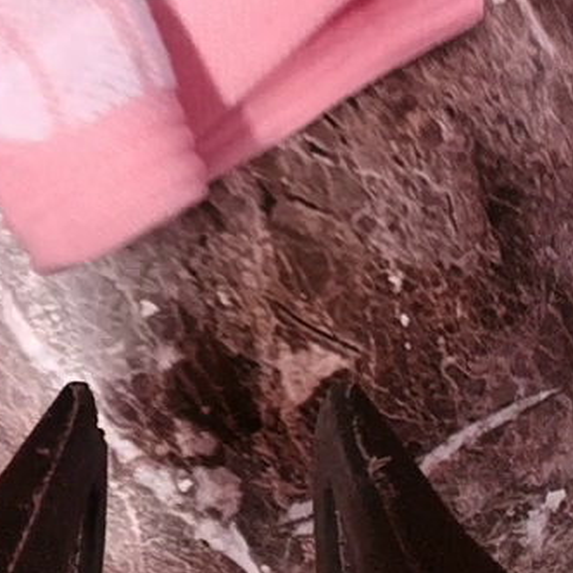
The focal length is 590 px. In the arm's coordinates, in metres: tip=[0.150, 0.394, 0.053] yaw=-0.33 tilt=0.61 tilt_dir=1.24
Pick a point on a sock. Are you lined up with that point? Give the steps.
Sock: at (44, 56)
Going straight down, the gripper lands at: (213, 349)
Gap right in the picture ≈ -0.026 m
Gap up in the picture ≈ 0.054 m
Picture right, in the arm's axes = (cos(yaw), sin(yaw)) = (cos(-0.33), sin(-0.33)) = (0.946, -0.324)
Picture up, in the arm's axes = (-sin(yaw), cos(yaw)) = (0.324, 0.946)
Move = gap right × picture right + gap up × picture up = -0.026 × (0.946, -0.324) + 0.054 × (0.324, 0.946) = (-0.007, 0.060) m
Target = tip + move = (0.150, 0.394) + (-0.007, 0.060) = (0.143, 0.454) m
Length of the move = √((-0.007)² + 0.060²) = 0.060 m
Lined up (within 0.02 m)? 0.060 ≥ 0.02, so no
